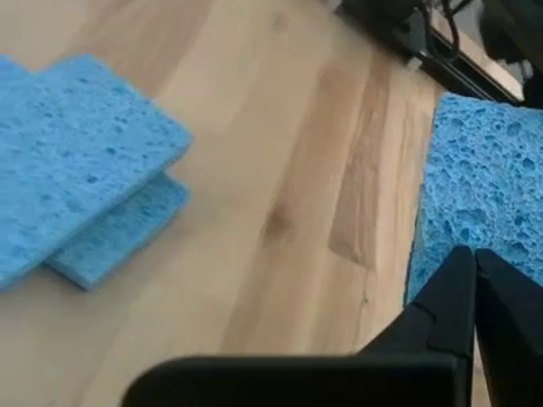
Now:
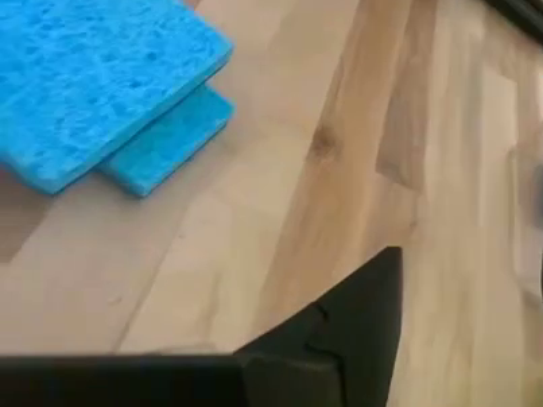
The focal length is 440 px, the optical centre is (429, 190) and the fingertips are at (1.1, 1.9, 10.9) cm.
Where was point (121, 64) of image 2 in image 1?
[79, 160]
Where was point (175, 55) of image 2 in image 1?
[135, 149]
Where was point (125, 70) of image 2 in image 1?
[82, 166]
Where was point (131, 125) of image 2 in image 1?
[82, 220]
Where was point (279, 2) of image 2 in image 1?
[240, 85]
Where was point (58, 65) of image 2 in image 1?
[14, 163]
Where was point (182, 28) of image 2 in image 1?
[143, 122]
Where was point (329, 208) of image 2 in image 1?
[280, 291]
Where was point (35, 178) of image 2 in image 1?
out of view
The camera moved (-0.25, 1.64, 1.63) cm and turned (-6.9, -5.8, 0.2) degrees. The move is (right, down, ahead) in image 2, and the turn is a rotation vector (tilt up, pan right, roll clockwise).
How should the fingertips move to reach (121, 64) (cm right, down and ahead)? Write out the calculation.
In image 1: (79, 160)
Lens distortion: small
With the camera's turn undone = (79, 160) rotated by (6.9, 5.8, -0.2) degrees = (142, 111)
Shift in y = 111 − 64 = 47 px
Pixels from centre = 111 − 190 = -79 px
Depth = (focal length × move down − pixels from centre × move ahead) / shift = (440 × 1.64 − (-79) × 1.63) / 47 = (721.6 − (-128.77)) / 47 = 850.37 / 47 = 18.1 cm
Right of the camera ≈ -12.8 cm
Down from the camera ≈ -5.3 cm
From the fingertips = (right, down, depth) − fingertips = (-12.8, -5.3, 18.1) − (1.1, 1.9, 10.9) = (-13.9, -7.2, 7.2) cm
Between the fingers? no
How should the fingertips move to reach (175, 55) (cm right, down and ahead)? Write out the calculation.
In image 1: (135, 149)
Lens distortion: small
With the camera's turn undone = (135, 149) rotated by (6.9, 5.8, -0.2) degrees = (191, 100)
Shift in y = 100 − 55 = 45 px
Pixels from centre = 100 − 190 = -90 px
Depth = (focal length × move down − pixels from centre × move ahead) / shift = (440 × 1.64 − (-90) × 1.63) / 45 = (721.6 − (-146.7)) / 45 = 868.3 / 45 = 19.3 cm
Right of the camera ≈ -11.3 cm
Down from the camera ≈ -6.0 cm
From the fingertips = (right, down, depth) − fingertips = (-11.3, -6.0, 19.3) − (1.1, 1.9, 10.9) = (-12.4, -7.9, 8.4) cm
Between the fingers? no
